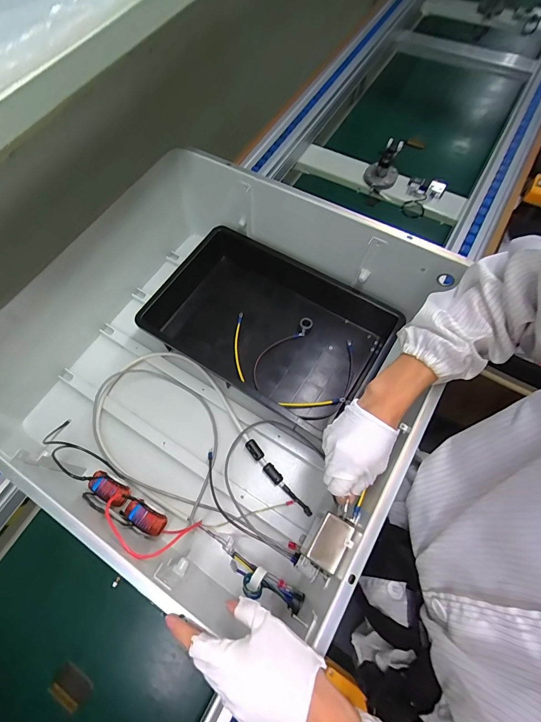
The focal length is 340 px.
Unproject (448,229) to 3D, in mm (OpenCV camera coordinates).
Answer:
(527, -394, 1101)

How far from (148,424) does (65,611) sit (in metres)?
0.683

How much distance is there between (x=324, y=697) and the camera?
30.1 cm

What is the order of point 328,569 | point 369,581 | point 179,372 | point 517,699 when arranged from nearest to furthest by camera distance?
point 517,699 < point 328,569 < point 369,581 < point 179,372

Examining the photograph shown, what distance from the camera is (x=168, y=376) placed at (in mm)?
681

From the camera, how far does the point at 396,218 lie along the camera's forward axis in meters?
1.197

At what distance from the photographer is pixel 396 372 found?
443mm

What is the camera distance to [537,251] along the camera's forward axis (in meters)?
0.344

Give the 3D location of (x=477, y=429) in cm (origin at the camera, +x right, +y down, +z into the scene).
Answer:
(20.4, 6.9, 36.3)

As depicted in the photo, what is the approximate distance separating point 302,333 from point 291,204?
0.242 metres

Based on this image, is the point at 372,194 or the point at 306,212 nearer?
the point at 306,212

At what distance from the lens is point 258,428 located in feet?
2.099

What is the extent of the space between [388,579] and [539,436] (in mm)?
266

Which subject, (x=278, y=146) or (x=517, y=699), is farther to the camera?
(x=278, y=146)

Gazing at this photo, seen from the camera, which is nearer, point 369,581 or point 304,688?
point 304,688

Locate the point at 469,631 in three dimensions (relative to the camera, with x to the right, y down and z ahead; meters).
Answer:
(0.171, 0.236, 0.308)

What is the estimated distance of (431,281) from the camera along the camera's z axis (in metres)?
0.606

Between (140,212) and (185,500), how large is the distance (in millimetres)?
619

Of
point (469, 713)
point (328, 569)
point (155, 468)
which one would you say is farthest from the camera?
point (155, 468)

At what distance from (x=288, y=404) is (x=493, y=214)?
0.886 metres

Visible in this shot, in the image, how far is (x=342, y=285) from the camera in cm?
68.6

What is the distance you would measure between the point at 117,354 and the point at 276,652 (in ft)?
1.925

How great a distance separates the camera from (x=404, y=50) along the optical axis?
1.668 meters
